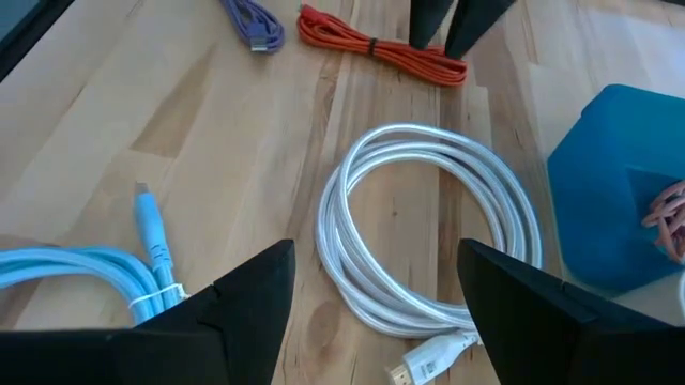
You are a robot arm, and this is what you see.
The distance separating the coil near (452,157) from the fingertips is 0.17 m.
